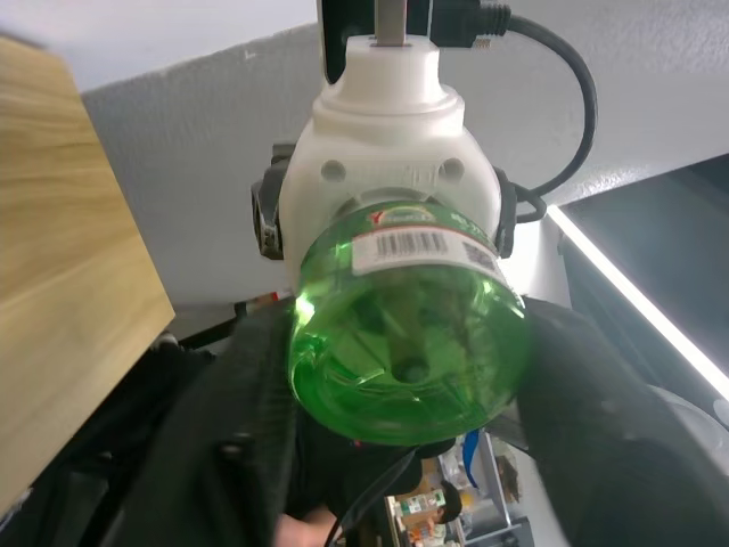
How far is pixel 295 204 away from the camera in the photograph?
0.356 ft

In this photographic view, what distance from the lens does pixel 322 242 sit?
0.292ft

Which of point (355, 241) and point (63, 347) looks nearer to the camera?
point (355, 241)

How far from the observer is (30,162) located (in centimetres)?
37.9

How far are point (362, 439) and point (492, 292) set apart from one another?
0.127 ft

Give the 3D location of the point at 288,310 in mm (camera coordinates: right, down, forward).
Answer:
(-15, 7, 85)

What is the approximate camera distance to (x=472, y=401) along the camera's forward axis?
0.293 feet

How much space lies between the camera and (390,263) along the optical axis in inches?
2.83

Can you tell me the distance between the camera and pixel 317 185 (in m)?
0.10

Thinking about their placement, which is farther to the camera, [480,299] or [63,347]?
[63,347]

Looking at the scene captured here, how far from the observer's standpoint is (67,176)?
0.43 metres

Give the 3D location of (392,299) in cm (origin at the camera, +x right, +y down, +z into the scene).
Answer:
(0.4, 0.5, 7.3)

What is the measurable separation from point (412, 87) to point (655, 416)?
7.8cm

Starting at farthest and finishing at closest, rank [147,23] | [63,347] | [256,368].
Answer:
[147,23] > [63,347] > [256,368]

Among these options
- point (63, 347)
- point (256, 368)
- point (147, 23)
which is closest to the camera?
point (256, 368)

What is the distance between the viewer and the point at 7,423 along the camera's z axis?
0.27 metres

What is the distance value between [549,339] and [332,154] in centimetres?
6.1

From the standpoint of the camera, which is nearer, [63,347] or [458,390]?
[458,390]

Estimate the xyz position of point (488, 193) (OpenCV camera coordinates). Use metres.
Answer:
(0.029, -0.019, 0.108)

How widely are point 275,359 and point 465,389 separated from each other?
3.7 cm

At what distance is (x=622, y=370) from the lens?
0.226 ft

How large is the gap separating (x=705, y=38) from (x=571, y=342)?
37.28 inches
